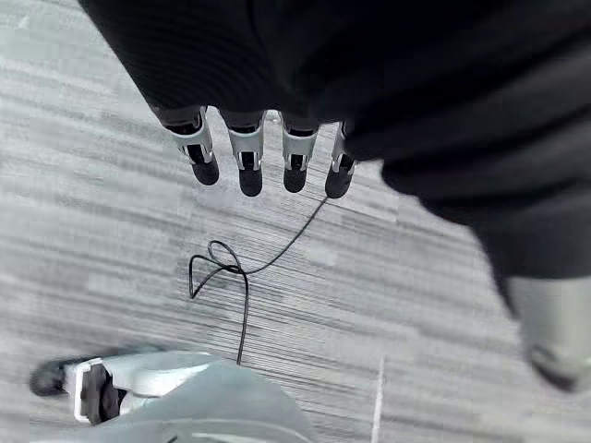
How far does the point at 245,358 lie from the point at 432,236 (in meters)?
0.50

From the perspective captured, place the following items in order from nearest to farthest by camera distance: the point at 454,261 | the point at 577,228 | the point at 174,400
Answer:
the point at 577,228 < the point at 174,400 < the point at 454,261

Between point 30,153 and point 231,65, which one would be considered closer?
point 231,65

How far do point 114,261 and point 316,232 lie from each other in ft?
1.29

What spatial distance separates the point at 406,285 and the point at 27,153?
2.648ft

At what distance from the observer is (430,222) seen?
68.1cm

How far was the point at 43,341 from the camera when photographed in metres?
0.46

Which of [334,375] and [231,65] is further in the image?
[334,375]

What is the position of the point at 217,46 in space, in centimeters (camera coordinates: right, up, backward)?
(-1.9, 4.2, -6.4)

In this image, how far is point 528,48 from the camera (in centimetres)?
4.0

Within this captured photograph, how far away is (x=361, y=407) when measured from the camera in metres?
0.56

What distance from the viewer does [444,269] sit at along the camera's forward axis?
65.7 centimetres

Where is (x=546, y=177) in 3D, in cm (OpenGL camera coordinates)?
(4.5, 1.0, -5.2)

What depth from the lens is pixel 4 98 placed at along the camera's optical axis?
538mm

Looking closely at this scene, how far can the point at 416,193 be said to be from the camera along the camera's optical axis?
71 millimetres

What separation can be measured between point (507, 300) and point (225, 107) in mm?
113

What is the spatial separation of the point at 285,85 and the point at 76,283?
0.60 metres

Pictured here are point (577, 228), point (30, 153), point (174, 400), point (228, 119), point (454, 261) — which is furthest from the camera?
point (454, 261)

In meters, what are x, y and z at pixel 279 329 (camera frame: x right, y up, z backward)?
(-0.047, -0.197, -0.554)

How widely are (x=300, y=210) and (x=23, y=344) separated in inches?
21.10

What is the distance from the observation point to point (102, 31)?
0.219 feet

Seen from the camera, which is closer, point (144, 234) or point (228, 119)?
point (228, 119)

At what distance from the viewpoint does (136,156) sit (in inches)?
22.37
